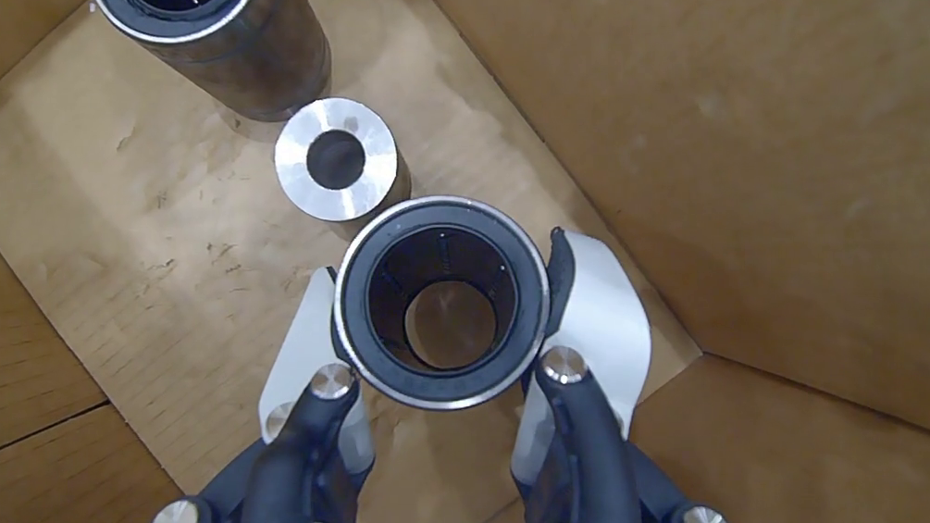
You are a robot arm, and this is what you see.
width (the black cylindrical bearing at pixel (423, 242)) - 2 in.
